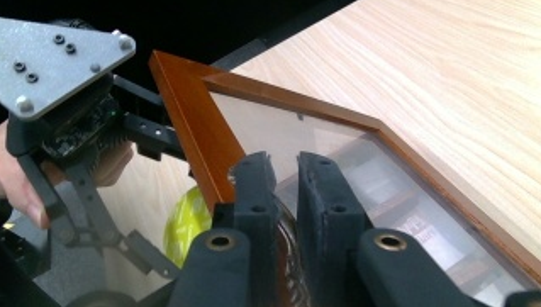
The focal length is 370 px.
- The point at (209, 241): more than 3.6 cm from the lens or not? Yes or no?
= yes
- I want the one farther from the camera, the point at (124, 216) or the point at (85, 273).
= point at (85, 273)
- depth of the point at (16, 173) relative to the point at (336, 199), how much more
Answer in centimetres. Just the number.
= 12.3
- How far back from the lens is the point at (379, 34) in centimetres? Just the number.
= 47.3
- how about the point at (443, 189), is it farther than 60 cm from the camera
Yes or no?
= no
- Taking depth into account, what's the distance between the point at (85, 273) and the point at (16, 173) in centimetres? Just the number.
= 128.2
